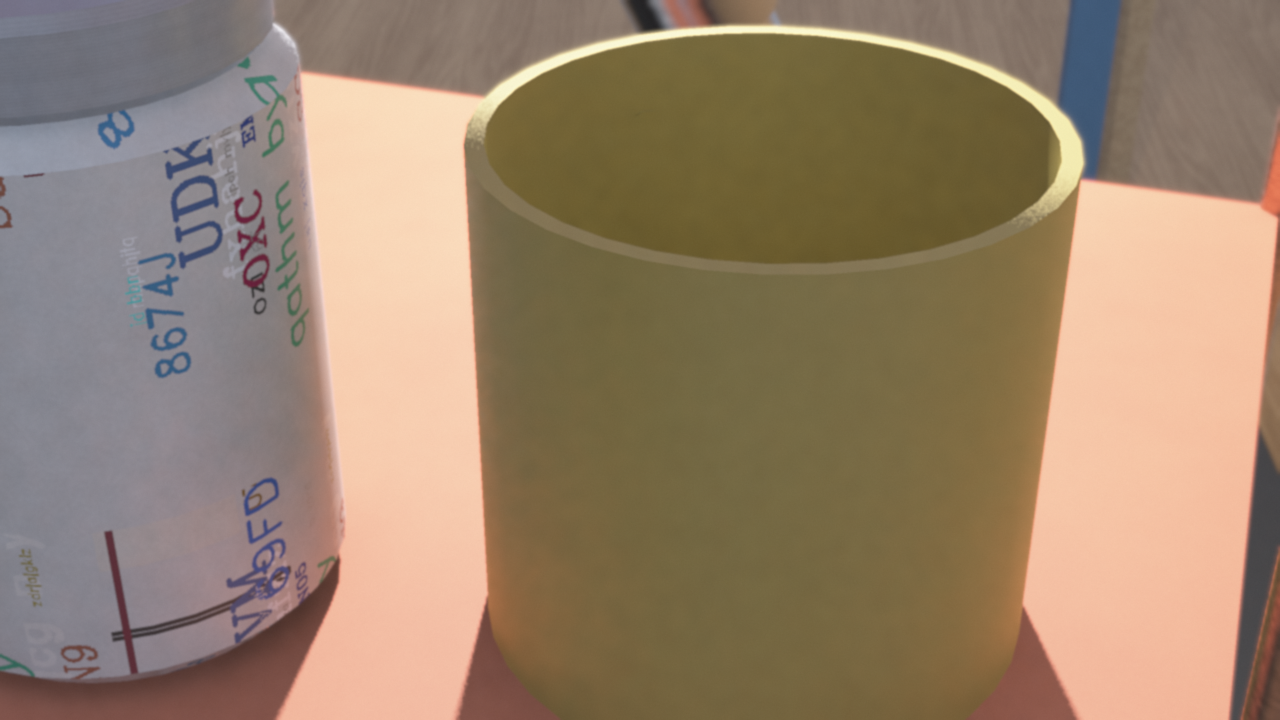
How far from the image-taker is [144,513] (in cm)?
26.8

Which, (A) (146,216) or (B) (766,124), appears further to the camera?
(B) (766,124)

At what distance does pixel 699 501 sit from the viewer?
246mm

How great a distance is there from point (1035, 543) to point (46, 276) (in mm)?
176

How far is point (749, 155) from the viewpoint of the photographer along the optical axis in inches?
12.34

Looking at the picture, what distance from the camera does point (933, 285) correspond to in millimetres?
232

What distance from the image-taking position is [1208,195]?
331.9 cm

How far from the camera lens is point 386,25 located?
13.469ft

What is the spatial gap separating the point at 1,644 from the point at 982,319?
15.9 cm

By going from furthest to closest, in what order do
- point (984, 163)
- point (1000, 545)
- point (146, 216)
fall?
point (984, 163)
point (1000, 545)
point (146, 216)

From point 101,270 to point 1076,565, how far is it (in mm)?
173

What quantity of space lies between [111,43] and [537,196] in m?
0.081

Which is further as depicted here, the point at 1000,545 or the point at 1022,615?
the point at 1022,615

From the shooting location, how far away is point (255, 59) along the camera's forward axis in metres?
0.262

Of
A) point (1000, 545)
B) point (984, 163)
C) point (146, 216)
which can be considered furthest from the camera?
point (984, 163)

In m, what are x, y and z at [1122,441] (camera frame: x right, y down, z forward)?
(0.095, 0.016, 0.350)

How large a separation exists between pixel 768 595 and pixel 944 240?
82mm

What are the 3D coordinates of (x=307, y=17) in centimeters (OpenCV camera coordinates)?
(-77.3, -79.7, 415.2)

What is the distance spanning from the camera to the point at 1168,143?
138.80 inches

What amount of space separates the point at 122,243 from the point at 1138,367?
21.8cm

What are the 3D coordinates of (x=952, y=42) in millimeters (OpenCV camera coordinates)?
(702, -713, 4011)

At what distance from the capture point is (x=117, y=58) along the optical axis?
0.779 ft

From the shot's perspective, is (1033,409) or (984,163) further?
(984,163)
